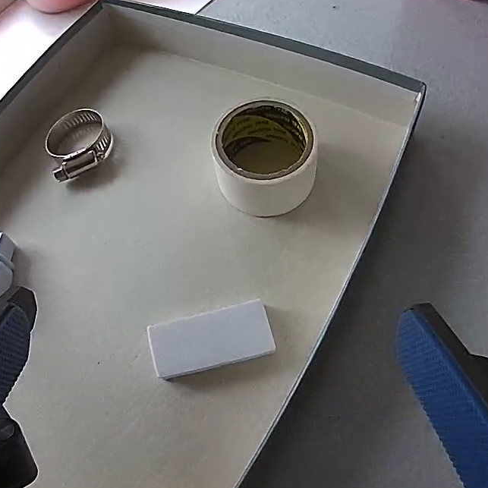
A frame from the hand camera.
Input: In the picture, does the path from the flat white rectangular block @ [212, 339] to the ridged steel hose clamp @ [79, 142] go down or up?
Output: up
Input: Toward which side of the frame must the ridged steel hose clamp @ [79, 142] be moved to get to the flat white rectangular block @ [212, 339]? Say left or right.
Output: right
